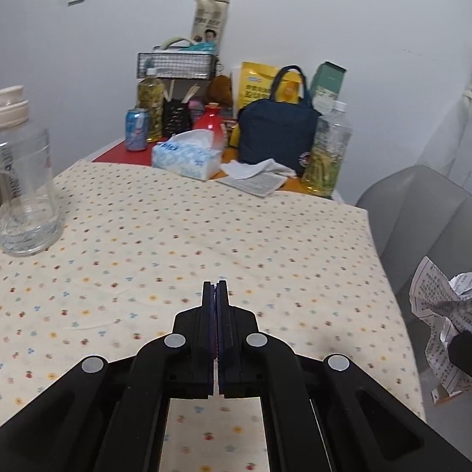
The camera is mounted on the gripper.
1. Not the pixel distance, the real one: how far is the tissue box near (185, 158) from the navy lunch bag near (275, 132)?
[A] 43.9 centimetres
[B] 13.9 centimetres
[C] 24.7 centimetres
[C]
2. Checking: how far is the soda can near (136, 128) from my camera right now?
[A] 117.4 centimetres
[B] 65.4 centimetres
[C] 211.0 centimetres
[B]
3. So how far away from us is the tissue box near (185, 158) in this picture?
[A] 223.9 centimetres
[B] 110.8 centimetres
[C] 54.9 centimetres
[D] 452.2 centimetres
[C]
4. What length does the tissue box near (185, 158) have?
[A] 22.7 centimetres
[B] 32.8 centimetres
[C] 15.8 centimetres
[C]
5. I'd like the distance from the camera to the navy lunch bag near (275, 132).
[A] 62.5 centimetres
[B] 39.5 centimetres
[A]
